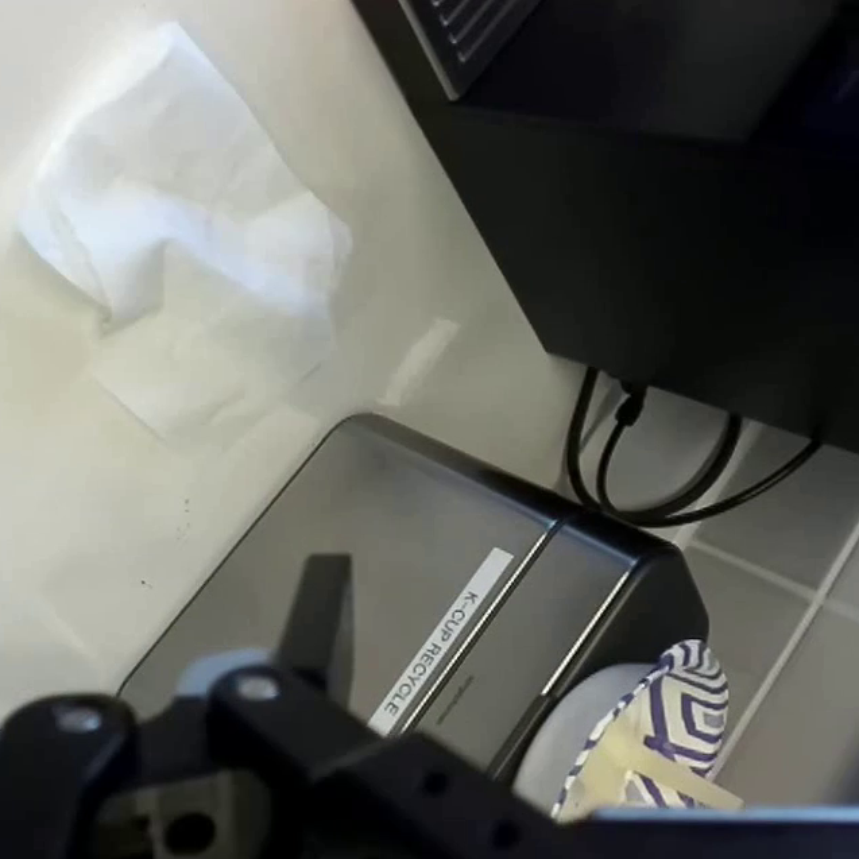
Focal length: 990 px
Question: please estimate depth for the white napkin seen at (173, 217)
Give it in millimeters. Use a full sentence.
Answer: The distance between the lens and the white napkin seen at (173, 217) is 442 millimeters.

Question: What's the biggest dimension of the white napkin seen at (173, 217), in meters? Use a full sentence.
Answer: The overall length of the white napkin seen at (173, 217) works out to 0.170 meters.

